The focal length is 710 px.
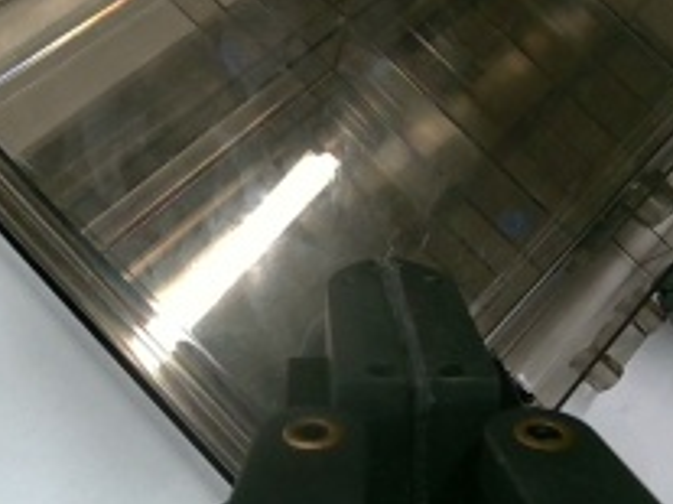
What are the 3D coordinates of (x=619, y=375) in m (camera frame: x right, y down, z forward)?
(0.085, 0.037, 0.213)

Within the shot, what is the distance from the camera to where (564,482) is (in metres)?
0.066

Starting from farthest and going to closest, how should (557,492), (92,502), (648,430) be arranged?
1. (648,430)
2. (92,502)
3. (557,492)

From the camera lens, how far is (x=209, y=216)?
0.121 meters

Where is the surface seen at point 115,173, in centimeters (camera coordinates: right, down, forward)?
(-3.8, -1.3, 12.0)

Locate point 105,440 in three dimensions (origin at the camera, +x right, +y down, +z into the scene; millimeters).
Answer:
(-66, 54, 196)

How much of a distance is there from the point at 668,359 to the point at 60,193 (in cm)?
20.7

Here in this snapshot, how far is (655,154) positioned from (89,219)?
0.365ft

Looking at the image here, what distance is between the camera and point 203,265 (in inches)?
4.59

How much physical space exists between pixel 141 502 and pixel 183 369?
0.343 ft

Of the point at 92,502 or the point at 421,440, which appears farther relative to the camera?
the point at 92,502

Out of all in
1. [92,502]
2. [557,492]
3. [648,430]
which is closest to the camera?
[557,492]

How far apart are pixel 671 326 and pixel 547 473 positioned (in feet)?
0.663

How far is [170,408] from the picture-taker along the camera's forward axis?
106mm

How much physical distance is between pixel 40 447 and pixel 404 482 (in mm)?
146

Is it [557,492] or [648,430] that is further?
[648,430]

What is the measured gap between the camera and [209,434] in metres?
0.105

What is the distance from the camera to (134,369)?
10.6 centimetres

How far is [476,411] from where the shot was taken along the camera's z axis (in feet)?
0.259

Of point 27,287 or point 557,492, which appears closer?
point 557,492

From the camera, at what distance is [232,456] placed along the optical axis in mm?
103

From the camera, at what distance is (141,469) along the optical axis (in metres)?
0.196

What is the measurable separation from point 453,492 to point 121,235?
0.067 m
